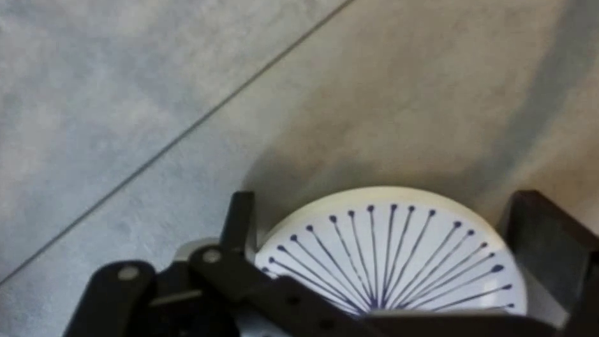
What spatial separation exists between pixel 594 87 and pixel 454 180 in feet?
0.161

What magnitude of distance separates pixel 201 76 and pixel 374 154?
0.196 ft

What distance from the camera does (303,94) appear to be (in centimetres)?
14.3

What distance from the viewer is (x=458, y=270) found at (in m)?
0.152

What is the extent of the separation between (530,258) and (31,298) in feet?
0.586

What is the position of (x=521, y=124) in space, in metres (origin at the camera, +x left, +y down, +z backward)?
(-0.069, -0.014, -0.147)

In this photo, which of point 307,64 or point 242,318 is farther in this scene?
point 307,64

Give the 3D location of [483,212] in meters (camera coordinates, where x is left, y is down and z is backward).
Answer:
(-0.062, 0.015, -0.160)

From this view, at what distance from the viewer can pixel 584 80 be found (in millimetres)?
141

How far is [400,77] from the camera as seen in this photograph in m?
0.141

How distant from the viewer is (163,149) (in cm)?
15.2

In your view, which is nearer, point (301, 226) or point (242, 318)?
point (242, 318)

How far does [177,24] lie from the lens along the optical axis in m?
0.135

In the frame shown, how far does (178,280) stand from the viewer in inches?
4.51

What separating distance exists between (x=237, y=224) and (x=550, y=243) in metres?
0.091

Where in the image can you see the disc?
(393, 257)

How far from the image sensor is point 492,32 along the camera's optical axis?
5.31 inches
